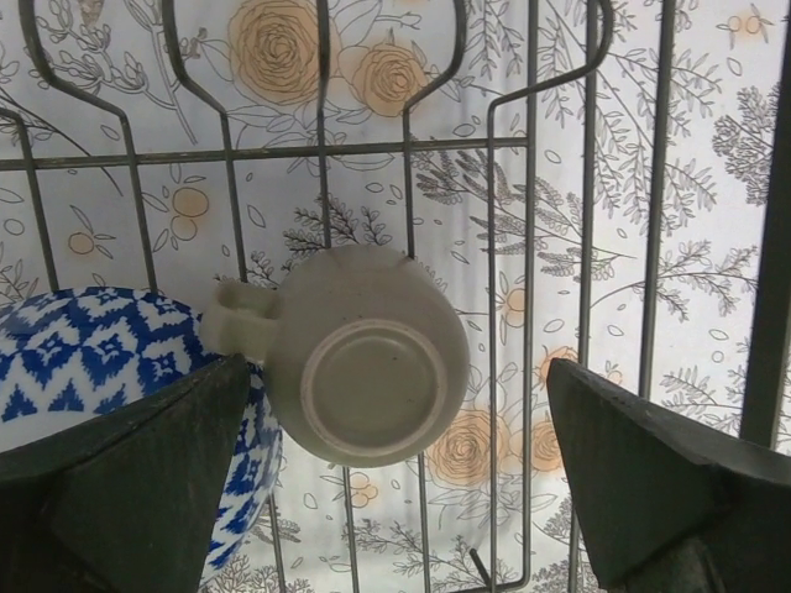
> Relative distance to fingertips: is the blue-white patterned bowl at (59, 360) or the small greyish cup closer?
small greyish cup
